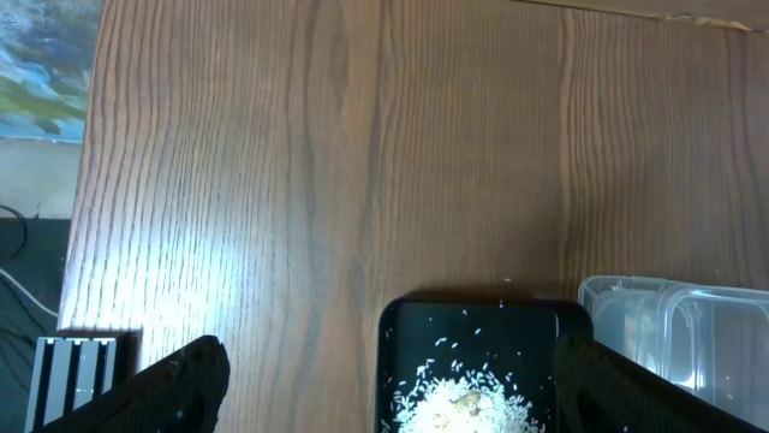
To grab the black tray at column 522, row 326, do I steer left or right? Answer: Right, as far as I can tell.
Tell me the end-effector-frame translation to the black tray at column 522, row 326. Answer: You'd move 12.9 cm to the right, 18.4 cm down and 21.7 cm forward.
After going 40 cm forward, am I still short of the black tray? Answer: No
